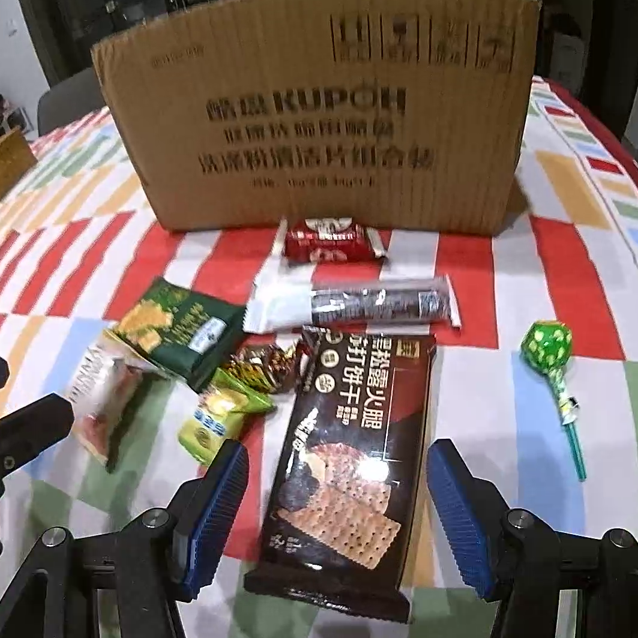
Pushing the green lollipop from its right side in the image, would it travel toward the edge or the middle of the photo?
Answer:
The middle.
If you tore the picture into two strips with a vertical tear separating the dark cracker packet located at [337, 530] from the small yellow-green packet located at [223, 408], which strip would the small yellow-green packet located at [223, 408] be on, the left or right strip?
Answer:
Left.
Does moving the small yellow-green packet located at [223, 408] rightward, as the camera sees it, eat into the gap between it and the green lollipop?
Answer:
Yes.
